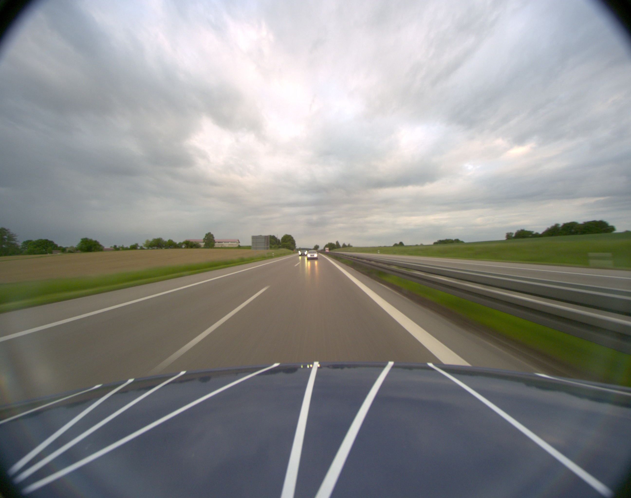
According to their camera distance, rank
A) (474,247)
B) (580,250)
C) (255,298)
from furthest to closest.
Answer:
(474,247)
(580,250)
(255,298)

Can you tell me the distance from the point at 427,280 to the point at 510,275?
21.5 ft

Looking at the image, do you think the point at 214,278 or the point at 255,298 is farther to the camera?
the point at 214,278

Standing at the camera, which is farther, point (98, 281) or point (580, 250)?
point (580, 250)

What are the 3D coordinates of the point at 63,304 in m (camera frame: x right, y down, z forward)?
(-8.99, 1.88, 7.87)

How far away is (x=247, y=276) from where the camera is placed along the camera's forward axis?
14.4 m

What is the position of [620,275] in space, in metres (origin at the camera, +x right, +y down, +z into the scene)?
(16.58, 1.33, 12.11)

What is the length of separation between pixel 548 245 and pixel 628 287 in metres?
21.0

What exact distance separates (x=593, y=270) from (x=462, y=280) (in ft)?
44.3

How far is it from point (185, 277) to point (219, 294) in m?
8.13

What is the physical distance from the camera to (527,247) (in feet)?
87.5

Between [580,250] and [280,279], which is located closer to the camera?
[280,279]

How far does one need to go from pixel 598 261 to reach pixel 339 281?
17904 millimetres

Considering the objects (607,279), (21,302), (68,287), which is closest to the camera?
(21,302)

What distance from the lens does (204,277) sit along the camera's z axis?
48.5ft

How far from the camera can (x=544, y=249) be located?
24442 mm

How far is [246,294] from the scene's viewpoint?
8.45m

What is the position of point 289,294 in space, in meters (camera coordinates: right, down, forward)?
(-1.03, 1.61, 8.28)

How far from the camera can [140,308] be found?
6.88 m

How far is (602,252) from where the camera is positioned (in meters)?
18.0

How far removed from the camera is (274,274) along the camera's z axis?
15.0 metres

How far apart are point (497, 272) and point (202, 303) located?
1759 centimetres

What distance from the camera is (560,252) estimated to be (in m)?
21.5
